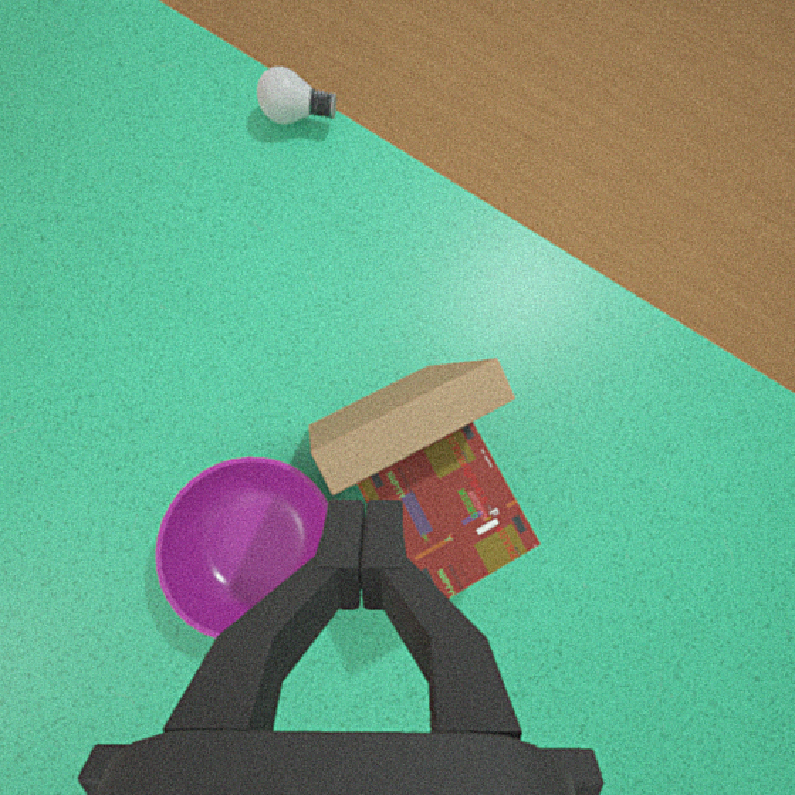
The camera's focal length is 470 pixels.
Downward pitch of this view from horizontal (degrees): 78°
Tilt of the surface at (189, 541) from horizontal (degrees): 50°
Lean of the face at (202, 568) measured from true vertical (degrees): 47°
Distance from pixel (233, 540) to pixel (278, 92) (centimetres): 29.4 cm
